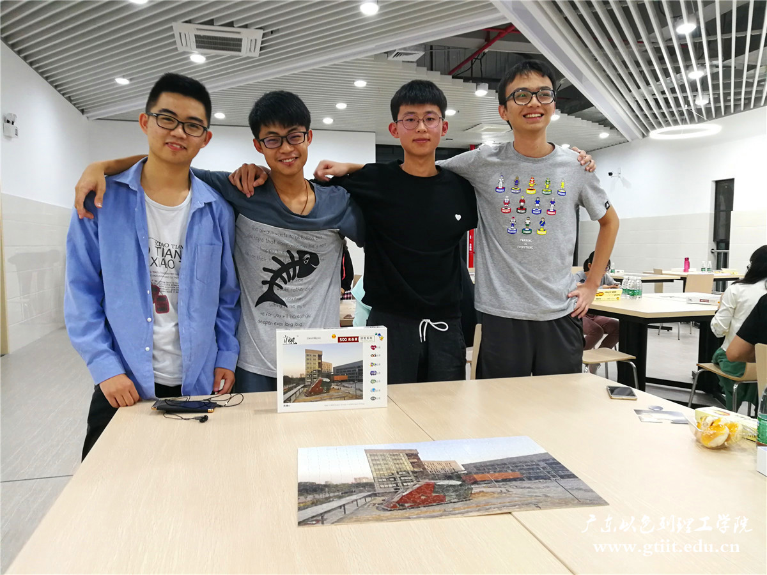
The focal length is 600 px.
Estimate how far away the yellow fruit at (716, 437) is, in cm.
132.4
